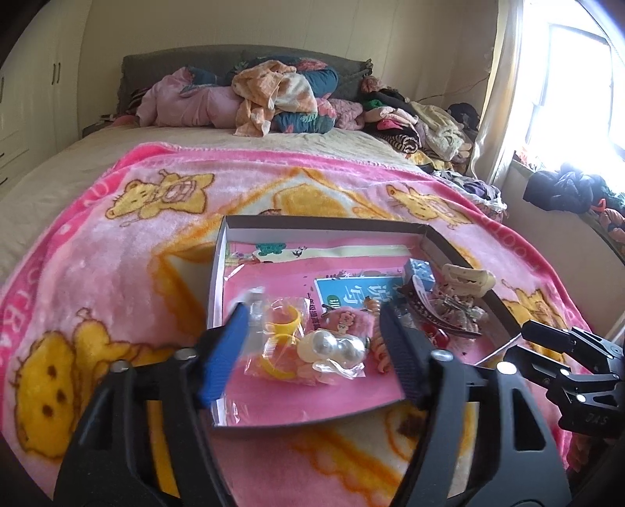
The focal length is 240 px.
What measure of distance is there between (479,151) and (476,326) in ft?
5.923

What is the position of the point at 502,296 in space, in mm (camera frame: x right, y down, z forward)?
(291, 75, 277)

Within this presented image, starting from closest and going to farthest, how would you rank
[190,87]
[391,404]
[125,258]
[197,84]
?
[391,404], [125,258], [190,87], [197,84]

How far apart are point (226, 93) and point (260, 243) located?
3.354 ft

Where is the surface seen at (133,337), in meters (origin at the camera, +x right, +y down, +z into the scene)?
(-0.155, 0.077, 0.156)

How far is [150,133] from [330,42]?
1717 millimetres

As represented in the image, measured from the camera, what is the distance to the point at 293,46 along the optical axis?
152.6 centimetres

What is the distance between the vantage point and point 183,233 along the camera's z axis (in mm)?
283

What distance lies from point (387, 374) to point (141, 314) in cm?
22.5

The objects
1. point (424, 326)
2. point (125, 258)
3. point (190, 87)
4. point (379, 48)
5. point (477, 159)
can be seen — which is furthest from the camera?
point (379, 48)

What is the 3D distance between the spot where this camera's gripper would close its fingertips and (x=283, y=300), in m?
0.088

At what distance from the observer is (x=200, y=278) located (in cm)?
22.8

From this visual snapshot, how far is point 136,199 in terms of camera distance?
0.343 meters

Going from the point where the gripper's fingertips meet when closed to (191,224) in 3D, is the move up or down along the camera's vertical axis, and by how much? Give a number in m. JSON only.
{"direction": "up", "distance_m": 0.068}

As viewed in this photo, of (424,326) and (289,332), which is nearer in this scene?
(289,332)

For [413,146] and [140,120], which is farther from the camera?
[413,146]

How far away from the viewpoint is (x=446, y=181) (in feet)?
4.201

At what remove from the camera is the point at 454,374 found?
59 mm

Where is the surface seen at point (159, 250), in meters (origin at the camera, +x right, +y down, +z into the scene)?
(-0.182, 0.002, 0.247)

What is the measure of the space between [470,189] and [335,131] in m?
0.903

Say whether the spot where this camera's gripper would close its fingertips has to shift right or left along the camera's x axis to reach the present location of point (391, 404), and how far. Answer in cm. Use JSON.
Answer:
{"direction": "right", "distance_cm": 5.0}

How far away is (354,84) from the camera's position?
5.374 feet

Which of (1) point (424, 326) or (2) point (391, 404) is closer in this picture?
(2) point (391, 404)

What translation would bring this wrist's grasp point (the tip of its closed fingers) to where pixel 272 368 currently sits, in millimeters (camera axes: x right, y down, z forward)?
(-28, 52, 25)

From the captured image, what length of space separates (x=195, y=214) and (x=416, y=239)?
33.9 centimetres

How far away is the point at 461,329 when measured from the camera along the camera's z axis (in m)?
0.186

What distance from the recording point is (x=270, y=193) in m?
0.422
